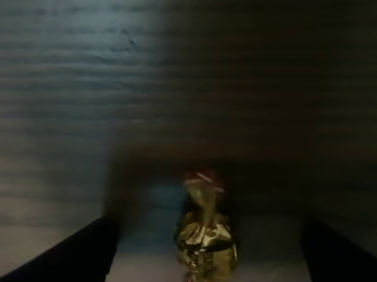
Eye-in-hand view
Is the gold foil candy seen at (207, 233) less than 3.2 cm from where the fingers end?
yes

